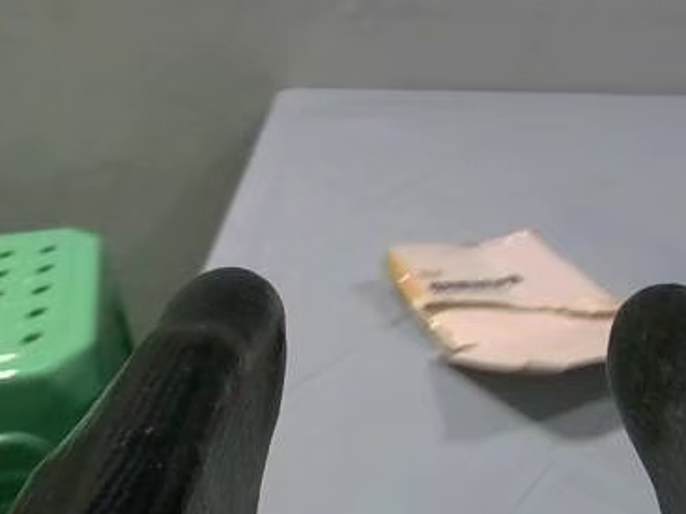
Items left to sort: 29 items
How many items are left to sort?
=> 29 items
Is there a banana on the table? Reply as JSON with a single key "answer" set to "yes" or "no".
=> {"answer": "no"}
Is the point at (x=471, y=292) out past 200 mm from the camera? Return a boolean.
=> true
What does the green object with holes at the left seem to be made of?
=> Plastic
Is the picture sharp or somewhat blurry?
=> Somewhat blurry
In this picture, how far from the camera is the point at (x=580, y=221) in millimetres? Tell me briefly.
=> 484 mm from the camera.
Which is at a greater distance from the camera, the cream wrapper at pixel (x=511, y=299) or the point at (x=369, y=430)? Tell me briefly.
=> The cream wrapper at pixel (x=511, y=299), by depth.
